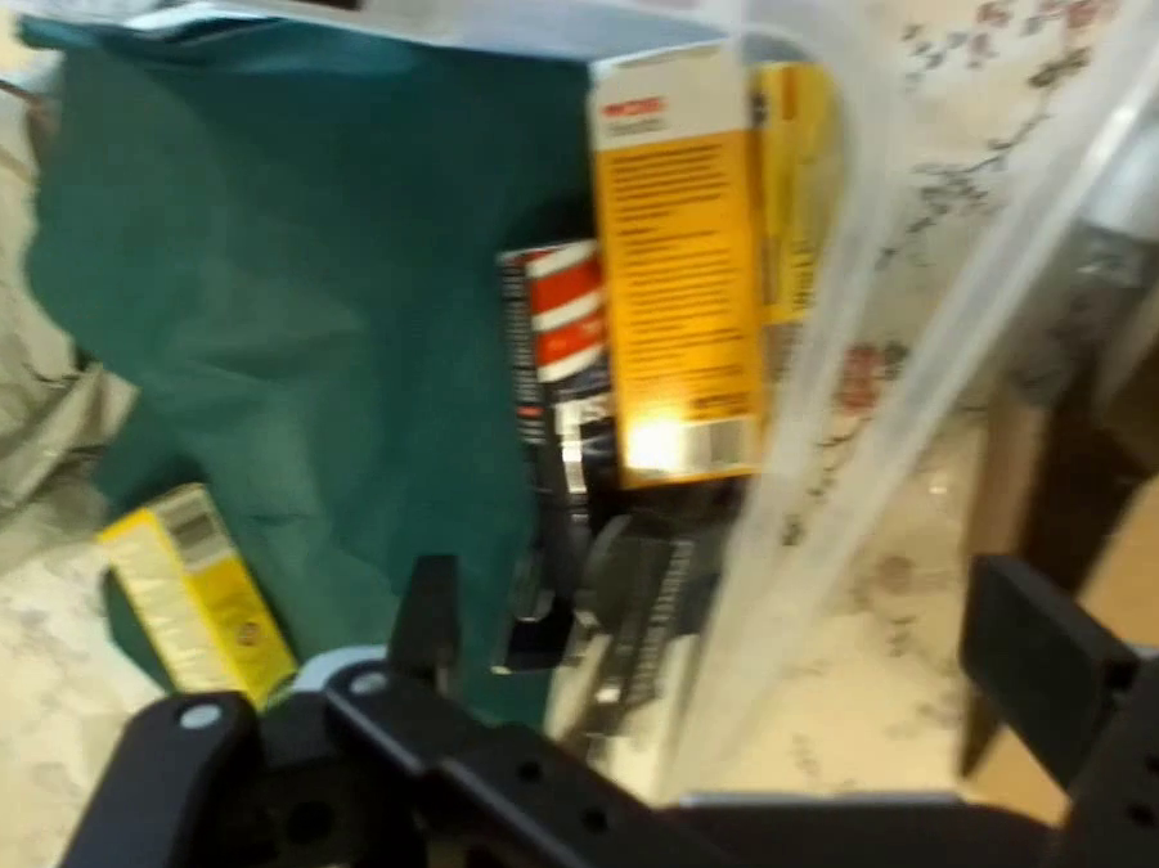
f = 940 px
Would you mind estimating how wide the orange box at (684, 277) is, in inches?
about 2.0 inches

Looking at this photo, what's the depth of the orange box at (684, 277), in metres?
about 0.302 metres

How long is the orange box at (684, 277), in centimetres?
about 13.6 centimetres

